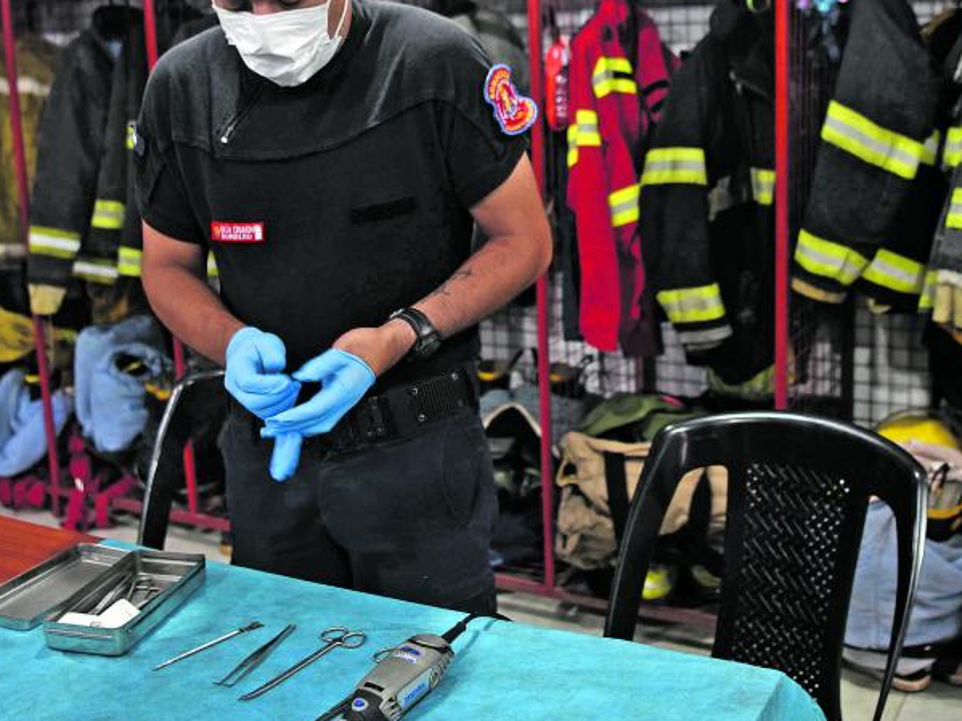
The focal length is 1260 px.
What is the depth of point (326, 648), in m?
1.521
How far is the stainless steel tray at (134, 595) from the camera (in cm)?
162.4
